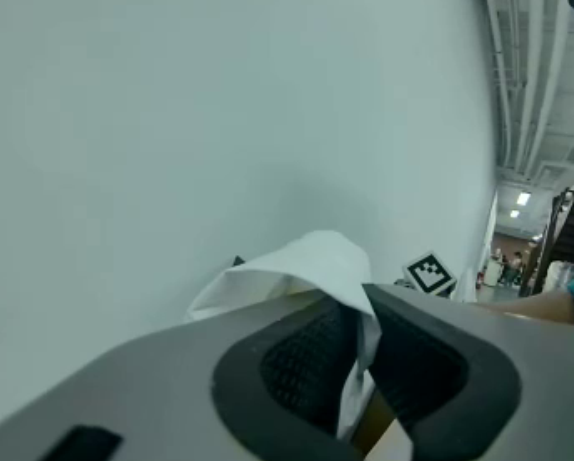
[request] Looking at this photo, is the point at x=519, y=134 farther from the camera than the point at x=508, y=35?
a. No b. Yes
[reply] b. Yes
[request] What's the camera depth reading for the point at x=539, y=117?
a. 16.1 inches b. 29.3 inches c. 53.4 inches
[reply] c. 53.4 inches
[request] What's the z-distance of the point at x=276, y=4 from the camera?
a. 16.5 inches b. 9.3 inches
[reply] b. 9.3 inches
